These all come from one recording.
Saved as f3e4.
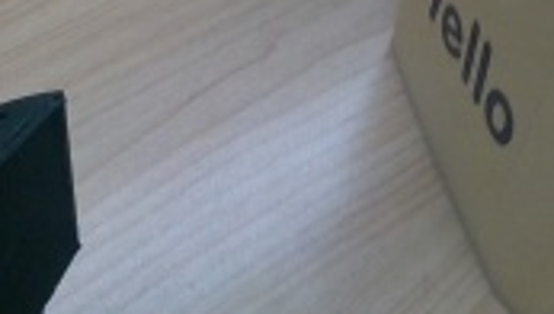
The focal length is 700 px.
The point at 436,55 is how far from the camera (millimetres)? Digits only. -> 215
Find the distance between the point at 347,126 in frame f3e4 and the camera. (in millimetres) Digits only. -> 243
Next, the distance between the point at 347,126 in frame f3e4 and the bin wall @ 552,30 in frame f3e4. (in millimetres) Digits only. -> 97
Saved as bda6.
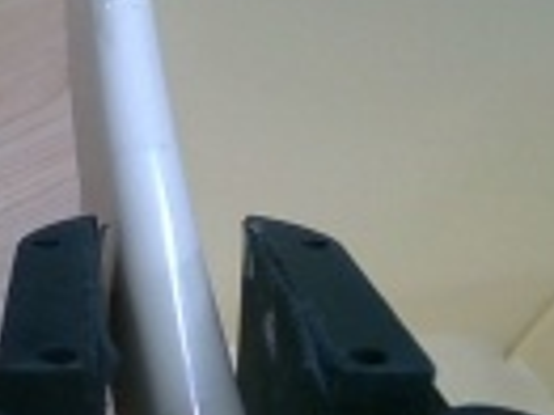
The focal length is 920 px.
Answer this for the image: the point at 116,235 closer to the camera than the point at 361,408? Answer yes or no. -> no
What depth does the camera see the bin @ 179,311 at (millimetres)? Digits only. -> 93
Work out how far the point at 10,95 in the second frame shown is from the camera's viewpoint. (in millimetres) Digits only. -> 315
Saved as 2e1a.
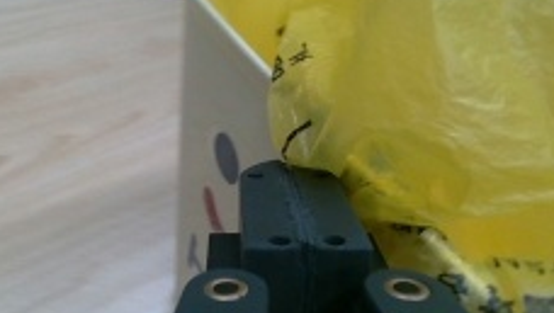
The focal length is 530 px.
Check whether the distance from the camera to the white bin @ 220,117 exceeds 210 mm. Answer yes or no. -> no
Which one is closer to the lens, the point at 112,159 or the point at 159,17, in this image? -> point at 112,159
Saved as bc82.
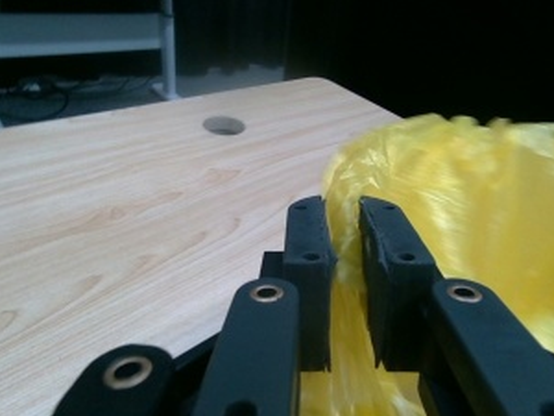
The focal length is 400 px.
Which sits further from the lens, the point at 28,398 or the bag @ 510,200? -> point at 28,398
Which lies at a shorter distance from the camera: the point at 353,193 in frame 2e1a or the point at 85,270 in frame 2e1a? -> point at 353,193 in frame 2e1a
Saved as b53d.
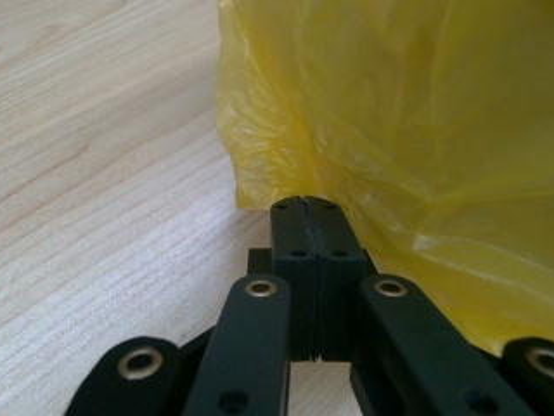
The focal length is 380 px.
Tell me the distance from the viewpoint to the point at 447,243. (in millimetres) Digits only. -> 145
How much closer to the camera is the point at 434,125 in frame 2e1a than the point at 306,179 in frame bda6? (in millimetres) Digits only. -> 106
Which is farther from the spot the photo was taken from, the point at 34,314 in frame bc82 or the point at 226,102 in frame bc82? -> point at 226,102 in frame bc82
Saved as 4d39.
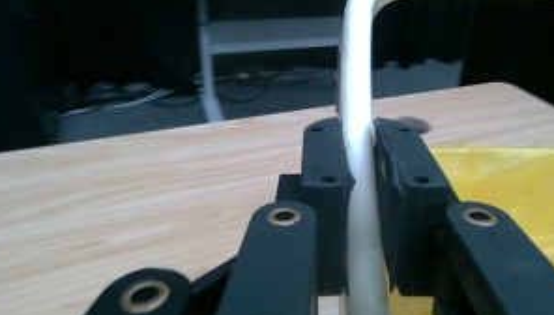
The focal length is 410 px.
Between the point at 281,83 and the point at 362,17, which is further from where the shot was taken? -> point at 281,83
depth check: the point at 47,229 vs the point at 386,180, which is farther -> point at 47,229
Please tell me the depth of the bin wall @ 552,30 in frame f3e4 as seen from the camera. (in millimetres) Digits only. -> 155
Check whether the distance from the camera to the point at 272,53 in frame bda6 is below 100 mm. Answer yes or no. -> no
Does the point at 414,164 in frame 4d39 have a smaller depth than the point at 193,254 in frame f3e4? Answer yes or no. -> yes
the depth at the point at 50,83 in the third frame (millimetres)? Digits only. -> 328
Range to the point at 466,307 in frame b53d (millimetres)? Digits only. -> 137
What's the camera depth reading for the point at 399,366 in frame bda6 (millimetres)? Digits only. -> 76
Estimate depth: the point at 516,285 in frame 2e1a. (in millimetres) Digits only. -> 85
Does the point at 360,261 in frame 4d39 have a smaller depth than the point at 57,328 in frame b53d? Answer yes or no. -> yes
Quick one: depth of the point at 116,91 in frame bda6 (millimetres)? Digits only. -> 116
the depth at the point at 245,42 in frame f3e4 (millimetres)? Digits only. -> 262
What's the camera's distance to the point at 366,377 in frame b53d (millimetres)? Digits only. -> 74
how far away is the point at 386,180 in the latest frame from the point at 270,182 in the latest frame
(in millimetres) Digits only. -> 347
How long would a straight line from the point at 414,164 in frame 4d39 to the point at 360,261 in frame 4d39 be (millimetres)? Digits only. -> 22
